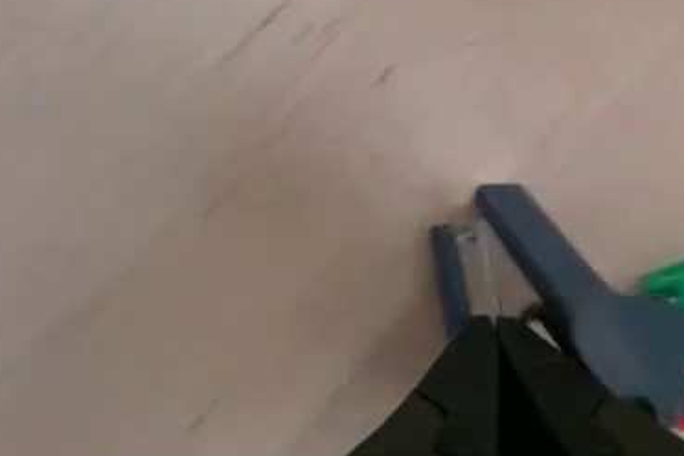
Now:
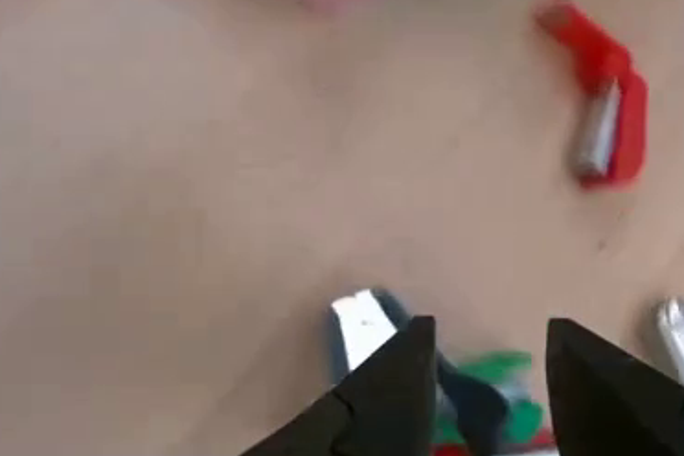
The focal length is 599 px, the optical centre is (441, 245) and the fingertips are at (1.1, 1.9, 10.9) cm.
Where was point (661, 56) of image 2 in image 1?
out of view
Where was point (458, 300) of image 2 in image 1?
[670, 186]
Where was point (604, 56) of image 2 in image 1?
out of view
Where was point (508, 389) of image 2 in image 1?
out of view
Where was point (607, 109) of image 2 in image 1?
out of view
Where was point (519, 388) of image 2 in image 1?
out of view
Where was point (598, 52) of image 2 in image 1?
out of view
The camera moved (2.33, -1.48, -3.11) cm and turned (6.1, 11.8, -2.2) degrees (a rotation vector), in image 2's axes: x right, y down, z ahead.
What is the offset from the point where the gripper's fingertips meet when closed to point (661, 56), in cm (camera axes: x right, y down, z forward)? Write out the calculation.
Match in image 1: out of view, so can't triangulate
Depth ≈ 22.3 cm
Right of the camera = (x - centre x) × depth / focal length = (661 - 441) × 22.3 / 599 = 8.2 cm
Down from the camera = (y - centre y) × depth / focal length = (56 - 245) × 22.3 / 599 = -7.0 cm
Offset = (right, down, depth) - fingertips = (8.2, -7.0, 22.3) - (1.1, 1.9, 10.9) = (7.1, -8.9, 11.4) cm
Would closing now pinch that exact spot? no
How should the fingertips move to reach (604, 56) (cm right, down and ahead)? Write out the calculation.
Match in image 1: out of view, so can't triangulate
Depth ≈ 19.5 cm
Right of the camera = (x - centre x) × depth / focal length = (604 - 441) × 19.5 / 599 = 5.3 cm
Down from the camera = (y - centre y) × depth / focal length = (56 - 245) × 19.5 / 599 = -6.2 cm
Offset = (right, down, depth) - fingertips = (5.3, -6.2, 19.5) - (1.1, 1.9, 10.9) = (4.2, -8.1, 8.6) cm
Would closing now pinch that exact spot? no
